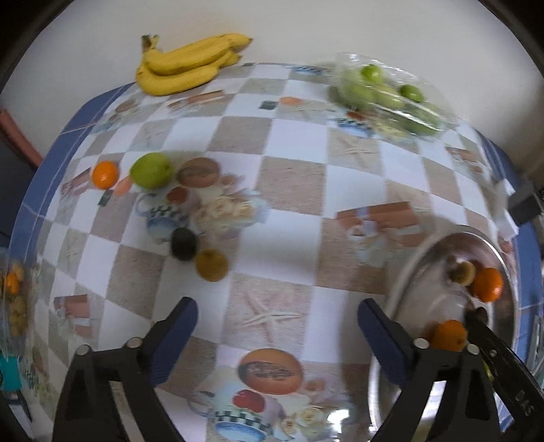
What depth does the camera see pixel (312, 237) at? -> 7.1 inches.
Which one is farther, camera-wise: pixel (279, 279) or pixel (107, 150)? -> Pixel (107, 150).
What's the as-the-crow-flies distance from pixel (312, 237) to pixel (279, 279)? -> 1.8 inches.
What's the range from the camera to pixel (308, 249)? -> 7.0 inches.
How far away from the viewer does pixel (101, 213) sit? -> 7.6 inches.
I want to know how far pixel (205, 305) is from the camera. -> 6.4 inches.
Depth reading at pixel (341, 241)? -> 7.0 inches.
